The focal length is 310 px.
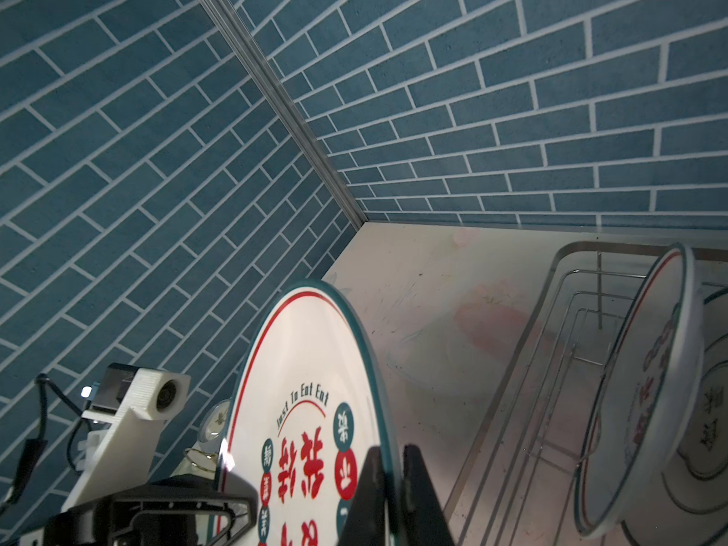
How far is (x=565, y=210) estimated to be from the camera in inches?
18.61

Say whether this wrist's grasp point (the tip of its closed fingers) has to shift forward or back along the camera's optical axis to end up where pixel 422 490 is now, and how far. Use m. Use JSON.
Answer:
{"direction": "back", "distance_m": 0.021}

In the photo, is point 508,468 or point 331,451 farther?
point 508,468

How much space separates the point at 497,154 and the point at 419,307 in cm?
26.5

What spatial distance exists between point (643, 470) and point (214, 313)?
2.284 ft

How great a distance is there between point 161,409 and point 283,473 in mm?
98

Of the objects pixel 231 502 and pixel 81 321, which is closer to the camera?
pixel 231 502

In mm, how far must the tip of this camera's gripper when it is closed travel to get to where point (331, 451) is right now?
54

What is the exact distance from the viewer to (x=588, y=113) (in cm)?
36.3

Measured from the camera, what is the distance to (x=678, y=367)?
130 mm

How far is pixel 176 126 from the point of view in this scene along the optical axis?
59.6 centimetres

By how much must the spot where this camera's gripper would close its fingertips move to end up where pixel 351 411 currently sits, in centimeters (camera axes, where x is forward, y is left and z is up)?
(3.5, 1.2, 0.0)

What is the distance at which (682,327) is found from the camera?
13.4cm

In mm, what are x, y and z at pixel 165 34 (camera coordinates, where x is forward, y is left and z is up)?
(574, 334, 379)

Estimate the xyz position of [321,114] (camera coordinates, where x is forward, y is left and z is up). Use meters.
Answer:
(0.673, 0.086, 0.311)

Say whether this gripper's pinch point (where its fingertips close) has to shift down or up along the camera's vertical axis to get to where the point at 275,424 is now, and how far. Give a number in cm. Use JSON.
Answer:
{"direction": "down", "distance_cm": 3.3}

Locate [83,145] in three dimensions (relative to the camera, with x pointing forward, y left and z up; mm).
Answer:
(523, 429, 183)

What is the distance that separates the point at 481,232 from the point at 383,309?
22.8cm

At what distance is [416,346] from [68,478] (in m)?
0.618

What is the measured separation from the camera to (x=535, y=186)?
47.6 cm

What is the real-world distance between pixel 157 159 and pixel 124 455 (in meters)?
0.528

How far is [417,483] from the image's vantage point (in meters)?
0.073

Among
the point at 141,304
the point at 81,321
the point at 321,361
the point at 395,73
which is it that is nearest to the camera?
the point at 321,361

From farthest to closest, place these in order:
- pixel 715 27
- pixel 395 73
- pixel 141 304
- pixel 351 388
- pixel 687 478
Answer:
1. pixel 141 304
2. pixel 395 73
3. pixel 715 27
4. pixel 687 478
5. pixel 351 388

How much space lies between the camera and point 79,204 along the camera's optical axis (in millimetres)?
526

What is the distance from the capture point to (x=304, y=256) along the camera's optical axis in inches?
31.25

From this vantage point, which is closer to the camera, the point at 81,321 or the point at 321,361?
the point at 321,361
